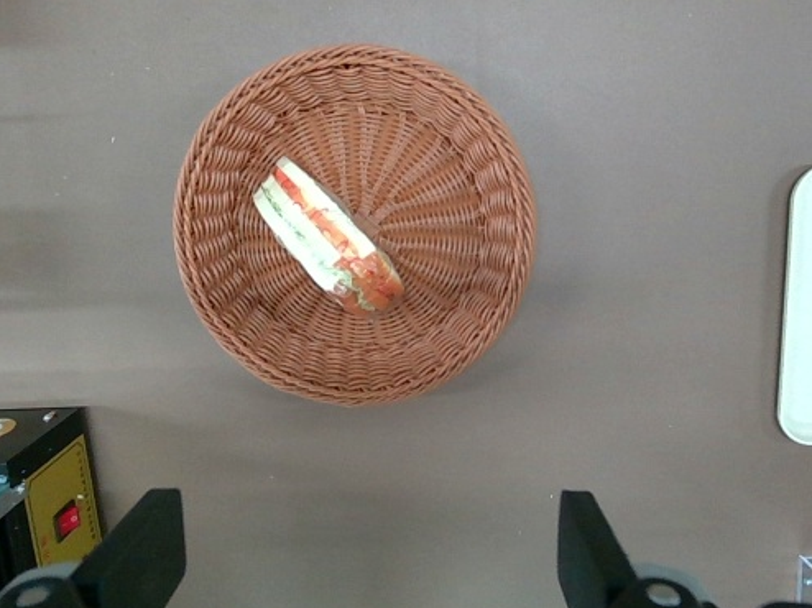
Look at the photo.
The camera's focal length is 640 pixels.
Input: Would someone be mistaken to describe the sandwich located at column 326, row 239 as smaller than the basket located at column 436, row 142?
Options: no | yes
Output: no
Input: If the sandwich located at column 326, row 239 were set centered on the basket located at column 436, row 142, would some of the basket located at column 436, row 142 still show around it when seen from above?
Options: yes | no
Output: yes
